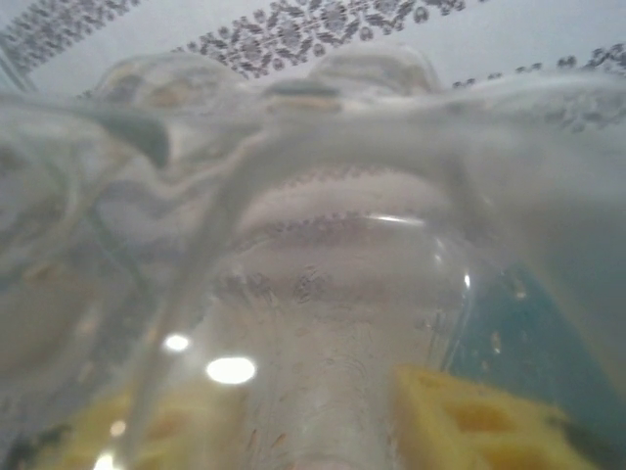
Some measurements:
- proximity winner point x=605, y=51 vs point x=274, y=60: point x=605, y=51
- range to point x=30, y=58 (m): 0.671
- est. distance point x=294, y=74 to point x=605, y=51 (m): 0.311
